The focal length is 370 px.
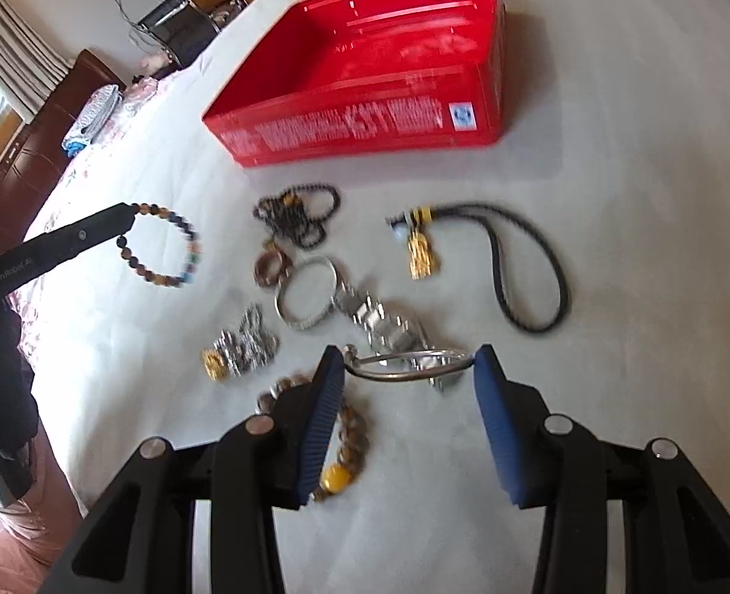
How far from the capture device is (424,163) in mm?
245

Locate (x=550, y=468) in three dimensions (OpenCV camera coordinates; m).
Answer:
(0.037, 0.036, 0.063)

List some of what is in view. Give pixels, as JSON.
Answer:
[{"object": "silver bangle", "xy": [408, 365]}, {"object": "bead bracelet", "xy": [167, 250]}]

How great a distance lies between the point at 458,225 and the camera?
21.6 centimetres

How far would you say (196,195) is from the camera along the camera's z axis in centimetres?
34.7

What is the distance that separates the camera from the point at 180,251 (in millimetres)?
319

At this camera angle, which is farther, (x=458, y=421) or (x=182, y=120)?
(x=182, y=120)

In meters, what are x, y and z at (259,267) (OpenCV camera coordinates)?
(-0.077, -0.020, 0.261)

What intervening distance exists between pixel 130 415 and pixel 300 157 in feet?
0.90

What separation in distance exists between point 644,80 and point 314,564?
41.9 cm

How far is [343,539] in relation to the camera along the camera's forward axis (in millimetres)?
171

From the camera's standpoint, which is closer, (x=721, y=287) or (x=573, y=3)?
(x=721, y=287)

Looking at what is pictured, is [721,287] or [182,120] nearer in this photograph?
[721,287]

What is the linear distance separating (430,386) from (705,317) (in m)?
0.16

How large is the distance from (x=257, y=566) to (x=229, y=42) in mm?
765

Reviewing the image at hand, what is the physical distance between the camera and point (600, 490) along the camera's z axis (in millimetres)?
52

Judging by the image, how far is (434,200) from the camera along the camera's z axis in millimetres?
230

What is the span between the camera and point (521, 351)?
17.5cm
